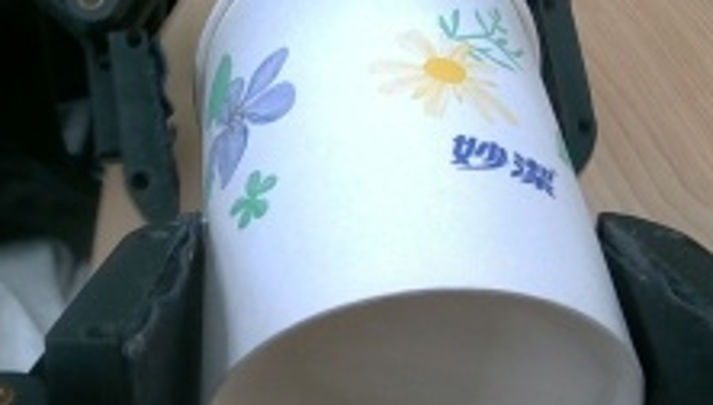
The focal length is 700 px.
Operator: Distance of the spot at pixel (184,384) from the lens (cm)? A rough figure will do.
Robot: 8 centimeters, roughly.
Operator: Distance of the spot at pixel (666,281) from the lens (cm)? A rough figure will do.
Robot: 8 centimeters, roughly.
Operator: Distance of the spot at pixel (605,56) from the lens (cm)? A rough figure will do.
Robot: 34 centimeters, roughly.
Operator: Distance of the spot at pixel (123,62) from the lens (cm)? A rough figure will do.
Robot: 13 centimeters, roughly.
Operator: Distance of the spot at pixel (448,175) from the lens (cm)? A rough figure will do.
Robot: 8 centimeters, roughly.
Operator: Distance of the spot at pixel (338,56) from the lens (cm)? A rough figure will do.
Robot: 9 centimeters, roughly.
